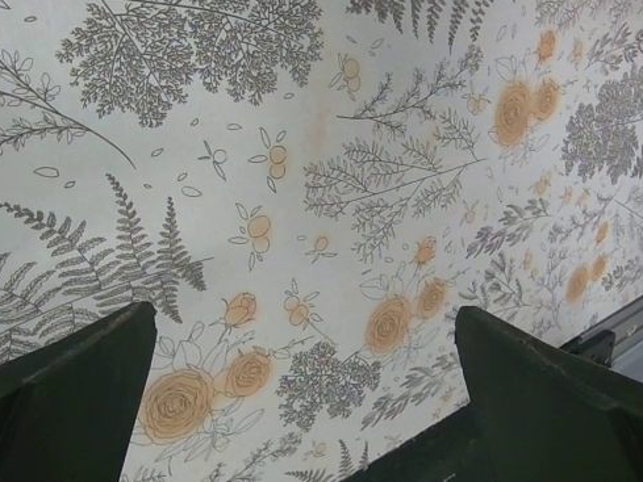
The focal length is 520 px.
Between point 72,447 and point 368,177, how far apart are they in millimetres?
226

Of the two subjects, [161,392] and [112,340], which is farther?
[161,392]

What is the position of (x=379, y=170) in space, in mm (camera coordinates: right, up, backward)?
(33, 41, -300)

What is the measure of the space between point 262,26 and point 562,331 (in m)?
0.426

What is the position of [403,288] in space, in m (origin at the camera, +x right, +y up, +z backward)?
(0.054, -0.031, -0.341)

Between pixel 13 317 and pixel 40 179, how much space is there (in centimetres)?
5.6

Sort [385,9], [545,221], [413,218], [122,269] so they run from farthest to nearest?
[545,221], [413,218], [385,9], [122,269]

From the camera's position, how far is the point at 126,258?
220 mm

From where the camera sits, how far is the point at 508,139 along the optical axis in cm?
37.1

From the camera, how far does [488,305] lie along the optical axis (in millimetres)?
412

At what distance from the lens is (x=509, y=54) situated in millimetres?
347

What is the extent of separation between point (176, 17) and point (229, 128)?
5.0cm

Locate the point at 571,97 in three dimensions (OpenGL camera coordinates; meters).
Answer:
(0.195, 0.112, -0.408)

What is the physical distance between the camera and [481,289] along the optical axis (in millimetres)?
401

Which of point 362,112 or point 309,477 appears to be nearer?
point 362,112

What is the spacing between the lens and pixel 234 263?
25.5 cm

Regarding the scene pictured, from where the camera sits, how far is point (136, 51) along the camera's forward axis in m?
0.202

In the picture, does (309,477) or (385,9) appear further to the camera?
(309,477)

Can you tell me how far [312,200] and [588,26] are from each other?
280 mm

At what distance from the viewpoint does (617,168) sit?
491 millimetres

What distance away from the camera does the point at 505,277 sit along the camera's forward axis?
41.8 cm

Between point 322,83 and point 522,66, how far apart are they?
6.88 inches

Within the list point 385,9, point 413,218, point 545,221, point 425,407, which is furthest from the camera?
point 545,221
